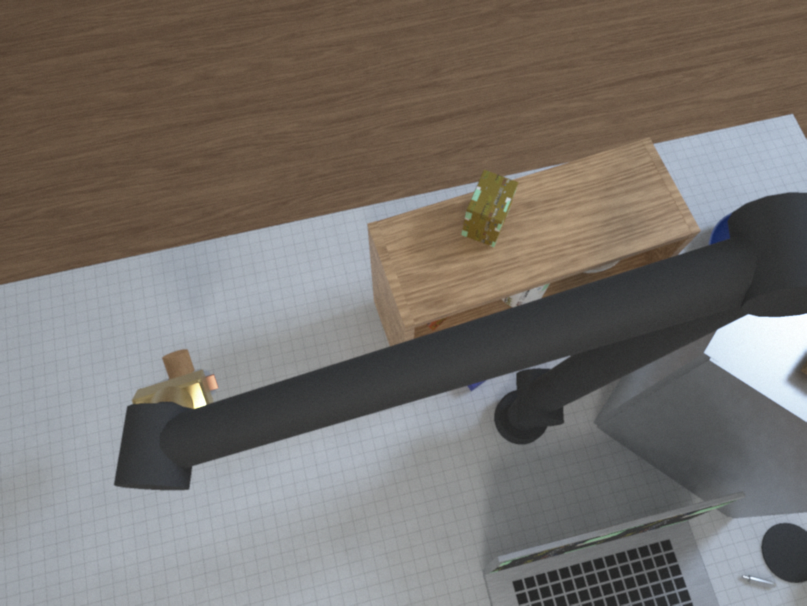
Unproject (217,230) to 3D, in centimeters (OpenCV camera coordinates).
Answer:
(-63.3, -24.8, 227.7)

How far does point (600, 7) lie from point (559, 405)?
2221 mm

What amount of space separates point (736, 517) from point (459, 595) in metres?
0.46

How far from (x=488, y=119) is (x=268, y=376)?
1.60 m

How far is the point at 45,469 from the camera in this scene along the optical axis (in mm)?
1109

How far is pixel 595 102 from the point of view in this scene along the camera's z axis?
2472mm

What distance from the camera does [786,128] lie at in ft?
4.45

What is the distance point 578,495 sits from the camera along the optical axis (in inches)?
43.51

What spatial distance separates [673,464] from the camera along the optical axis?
1.06 metres

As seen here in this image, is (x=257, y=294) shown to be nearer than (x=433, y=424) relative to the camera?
No

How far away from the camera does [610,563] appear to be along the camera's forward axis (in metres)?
1.06

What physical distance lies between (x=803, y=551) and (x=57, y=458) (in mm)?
1227

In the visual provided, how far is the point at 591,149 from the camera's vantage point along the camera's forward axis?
2403 millimetres

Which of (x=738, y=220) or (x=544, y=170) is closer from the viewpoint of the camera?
(x=738, y=220)

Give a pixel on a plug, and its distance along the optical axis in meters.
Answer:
(759, 581), 1.053 meters

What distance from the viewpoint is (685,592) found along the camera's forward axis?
1.04 metres

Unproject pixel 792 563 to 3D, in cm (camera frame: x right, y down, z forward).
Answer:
(62.0, 41.5, 106.9)

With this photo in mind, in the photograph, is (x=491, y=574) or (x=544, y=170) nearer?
(x=544, y=170)
